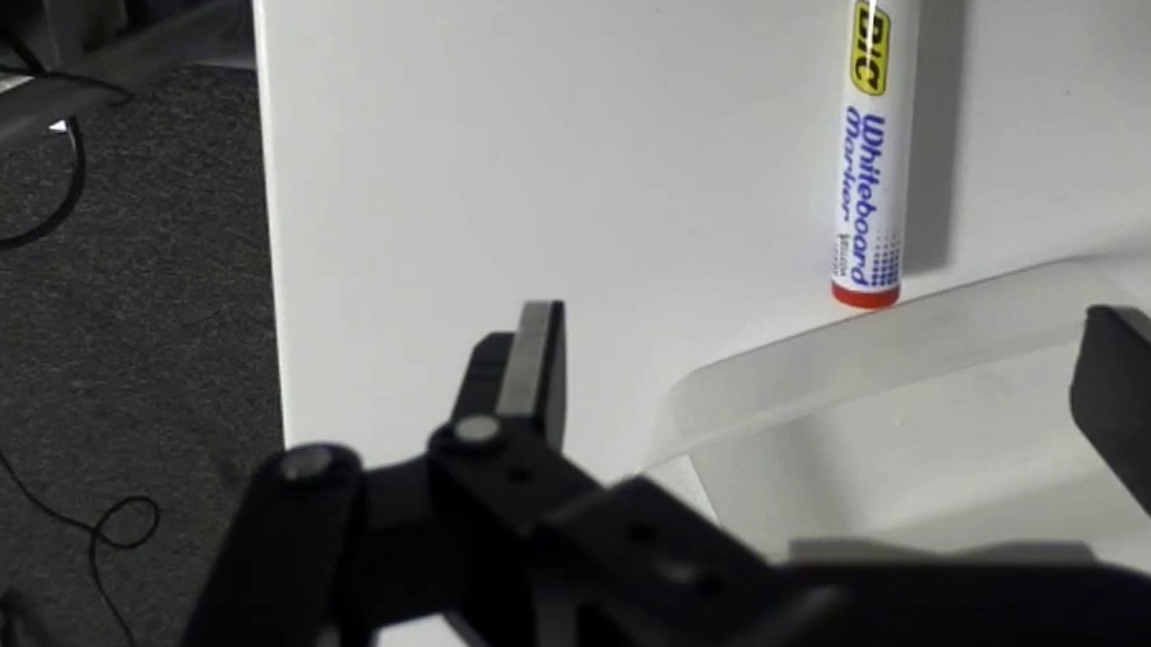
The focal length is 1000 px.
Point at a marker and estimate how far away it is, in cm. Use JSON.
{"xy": [883, 51], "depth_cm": 25.5}
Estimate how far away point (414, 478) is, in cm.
11.6
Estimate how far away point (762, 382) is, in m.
0.316
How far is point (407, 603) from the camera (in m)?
0.115
